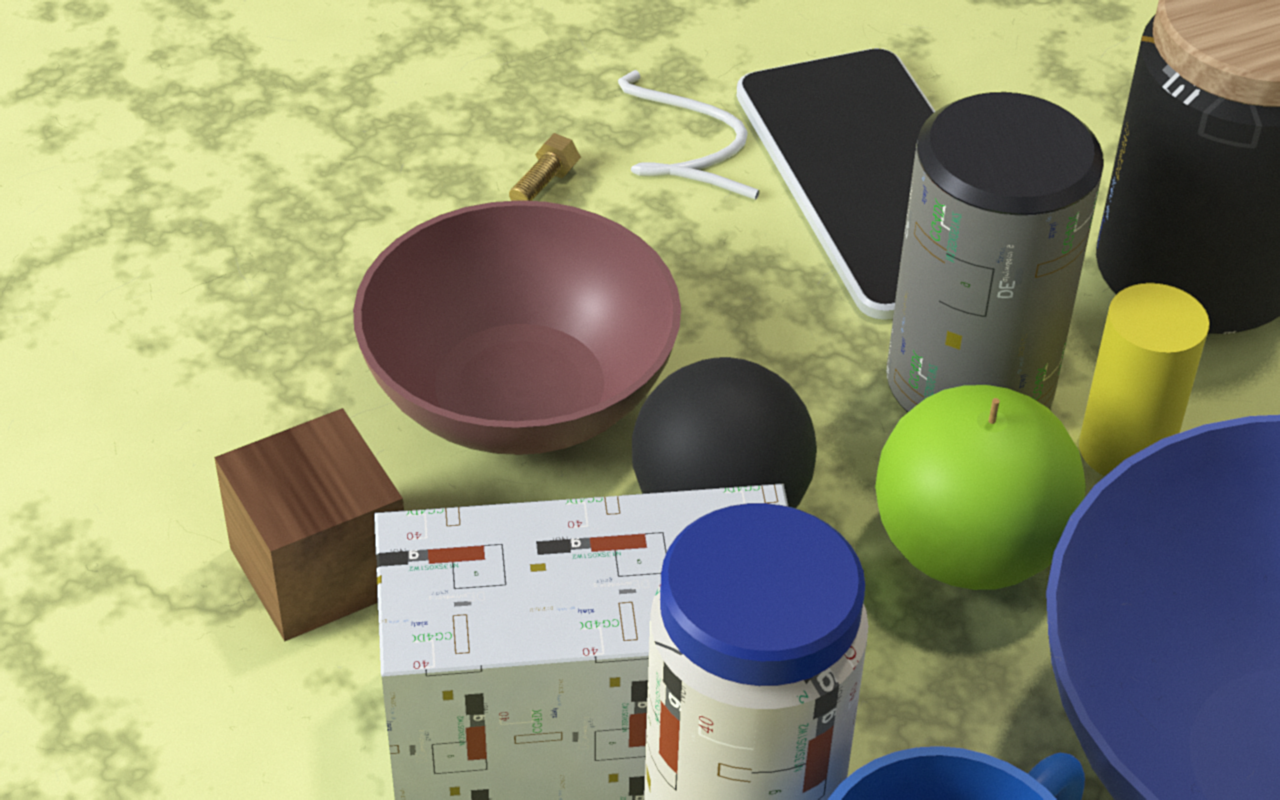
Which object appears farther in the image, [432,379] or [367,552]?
[432,379]

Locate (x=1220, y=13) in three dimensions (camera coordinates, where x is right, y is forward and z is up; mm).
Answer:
(215, 841, 143)

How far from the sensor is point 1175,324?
0.815 m

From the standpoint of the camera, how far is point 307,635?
2.618 ft

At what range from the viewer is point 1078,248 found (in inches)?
31.88

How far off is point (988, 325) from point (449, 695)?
251 mm

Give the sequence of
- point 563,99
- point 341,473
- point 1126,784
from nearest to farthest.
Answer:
point 1126,784 < point 341,473 < point 563,99

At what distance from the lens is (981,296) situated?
0.811 metres

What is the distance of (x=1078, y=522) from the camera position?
0.746 m

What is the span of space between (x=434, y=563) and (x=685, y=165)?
0.308m

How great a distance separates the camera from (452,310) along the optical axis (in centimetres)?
89.5

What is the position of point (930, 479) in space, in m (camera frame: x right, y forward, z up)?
(0.099, 0.777, -0.027)

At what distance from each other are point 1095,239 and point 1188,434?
0.193 m

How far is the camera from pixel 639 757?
732mm

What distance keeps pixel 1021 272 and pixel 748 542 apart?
0.716 ft

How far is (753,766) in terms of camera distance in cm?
63.4
